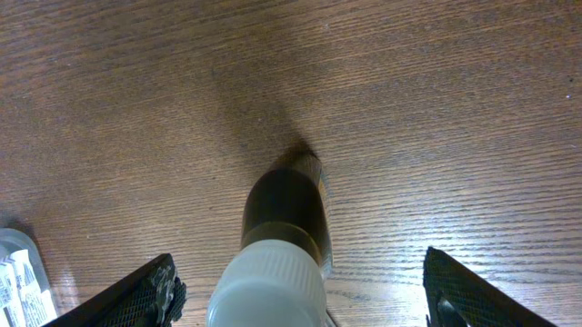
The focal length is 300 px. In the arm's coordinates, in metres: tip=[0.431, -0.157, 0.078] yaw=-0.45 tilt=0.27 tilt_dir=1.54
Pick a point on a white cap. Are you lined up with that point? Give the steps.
White cap: pixel (269, 292)
Spot straight below the gripper: (287, 270)
Error right in the picture ≈ -0.001 m
Error up in the picture ≈ 0.009 m, ignoring height (the point only appears below the landing spot because of the viewpoint)
Picture right, in the arm's axes = (cos(yaw), sin(yaw)) = (cos(-0.45), sin(-0.45)) = (0.900, -0.435)
Picture up, in the arm's axes = (-sin(yaw), cos(yaw)) = (0.435, 0.900)
Move = error right · picture right + error up · picture up = -0.001 · (0.900, -0.435) + 0.009 · (0.435, 0.900) = (0.003, 0.009) m
Target = tip + move = (0.431, -0.157) + (0.003, 0.009) = (0.434, -0.148) m
Length of the move = √(0.003² + 0.009²) = 0.009 m
Lined up (within 0.02 m)? 0.009 < 0.02, so yes
